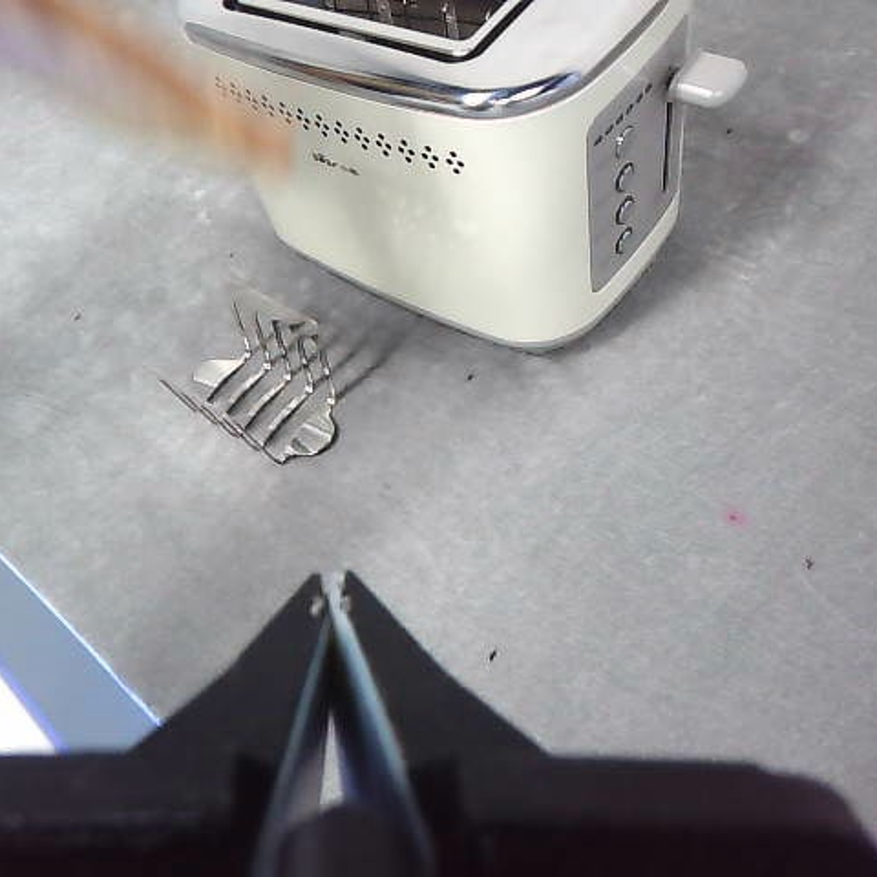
Prompt: What distance along the pointing axis separates the jaws from the toaster at x=464, y=128?
Response: Roughly 10.4 inches

Prompt: hmm, the toaster at x=464, y=128... left of my hand or right?
Response: Right

